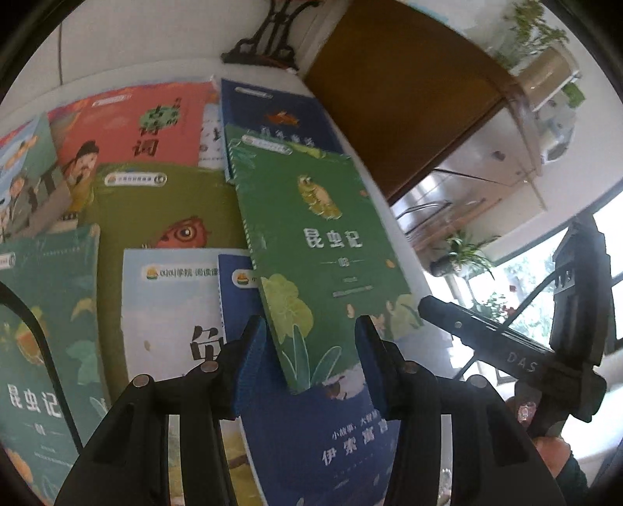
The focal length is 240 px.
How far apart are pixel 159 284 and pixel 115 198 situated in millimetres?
78

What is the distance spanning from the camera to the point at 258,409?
11.7 centimetres

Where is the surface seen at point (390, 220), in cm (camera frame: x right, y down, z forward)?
(10.0, -4.9, 28.1)

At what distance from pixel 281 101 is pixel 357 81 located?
0.468 ft

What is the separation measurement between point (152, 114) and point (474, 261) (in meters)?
1.620

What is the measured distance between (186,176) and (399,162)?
0.903 feet

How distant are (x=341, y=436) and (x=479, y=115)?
1.119ft

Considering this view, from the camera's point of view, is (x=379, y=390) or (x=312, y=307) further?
(x=312, y=307)

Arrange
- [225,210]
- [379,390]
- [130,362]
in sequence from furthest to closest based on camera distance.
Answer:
[225,210]
[130,362]
[379,390]

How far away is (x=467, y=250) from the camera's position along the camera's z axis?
4.151 feet

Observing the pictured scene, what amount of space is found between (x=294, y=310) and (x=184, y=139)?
179 mm

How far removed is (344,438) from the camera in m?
0.134

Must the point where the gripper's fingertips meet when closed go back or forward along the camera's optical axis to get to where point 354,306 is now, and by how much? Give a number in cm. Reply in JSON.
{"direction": "forward", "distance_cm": 5.2}

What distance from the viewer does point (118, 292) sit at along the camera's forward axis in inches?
4.43

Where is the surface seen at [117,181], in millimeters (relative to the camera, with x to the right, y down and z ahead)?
(-147, -60, 133)

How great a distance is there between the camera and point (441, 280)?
58.56 inches

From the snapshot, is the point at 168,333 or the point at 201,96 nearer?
the point at 168,333

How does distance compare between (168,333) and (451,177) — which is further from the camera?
(451,177)

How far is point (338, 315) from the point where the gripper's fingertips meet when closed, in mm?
45

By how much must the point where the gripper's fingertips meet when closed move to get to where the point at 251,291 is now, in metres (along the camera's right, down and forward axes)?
(-0.035, -0.015, 0.013)

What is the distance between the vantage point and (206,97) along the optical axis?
21.3 cm

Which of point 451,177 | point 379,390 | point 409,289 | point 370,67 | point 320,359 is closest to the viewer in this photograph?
point 379,390

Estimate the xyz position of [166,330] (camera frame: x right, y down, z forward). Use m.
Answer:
(-0.084, 0.042, 0.119)

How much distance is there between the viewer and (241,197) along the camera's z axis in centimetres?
16.2

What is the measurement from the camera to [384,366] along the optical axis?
0.253ft

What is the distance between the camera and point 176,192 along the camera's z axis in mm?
154

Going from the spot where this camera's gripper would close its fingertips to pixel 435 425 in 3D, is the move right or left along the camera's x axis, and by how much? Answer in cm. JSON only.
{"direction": "right", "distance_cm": 3.5}
